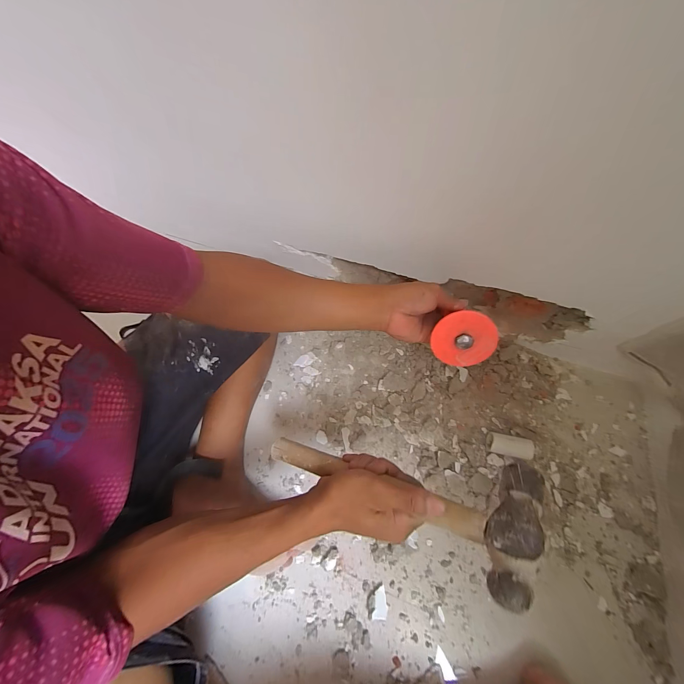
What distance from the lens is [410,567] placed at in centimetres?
43.1

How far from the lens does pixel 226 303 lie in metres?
0.35

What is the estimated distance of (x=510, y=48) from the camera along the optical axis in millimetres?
259

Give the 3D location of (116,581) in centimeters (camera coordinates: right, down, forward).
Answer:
(-21.4, 22.7, 27.8)

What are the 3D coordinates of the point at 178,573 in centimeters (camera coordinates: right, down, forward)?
(-15.9, 22.5, 28.5)

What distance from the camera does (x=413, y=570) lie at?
0.43 metres

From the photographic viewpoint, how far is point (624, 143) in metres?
0.32

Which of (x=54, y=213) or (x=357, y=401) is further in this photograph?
(x=357, y=401)

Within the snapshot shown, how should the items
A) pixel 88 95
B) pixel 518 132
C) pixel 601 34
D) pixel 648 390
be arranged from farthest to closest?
pixel 88 95 > pixel 648 390 > pixel 518 132 > pixel 601 34

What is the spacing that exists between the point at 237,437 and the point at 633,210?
24.83 inches

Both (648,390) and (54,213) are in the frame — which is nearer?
(54,213)

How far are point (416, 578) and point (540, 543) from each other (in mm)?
272

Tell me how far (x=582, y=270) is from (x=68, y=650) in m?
0.67

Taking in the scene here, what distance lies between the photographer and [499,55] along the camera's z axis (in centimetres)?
26.4

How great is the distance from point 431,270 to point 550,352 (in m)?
0.29

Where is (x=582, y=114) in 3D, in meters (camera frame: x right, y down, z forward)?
(0.247, -0.234, 0.301)

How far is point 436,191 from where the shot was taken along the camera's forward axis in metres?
0.41

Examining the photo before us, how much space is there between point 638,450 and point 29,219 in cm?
80.4

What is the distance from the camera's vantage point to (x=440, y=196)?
1.352ft

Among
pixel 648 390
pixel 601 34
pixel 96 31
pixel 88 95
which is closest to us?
pixel 601 34

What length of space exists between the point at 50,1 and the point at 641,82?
7.698 feet

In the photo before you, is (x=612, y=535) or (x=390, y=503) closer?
(x=390, y=503)

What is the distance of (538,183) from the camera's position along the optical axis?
1.220 ft
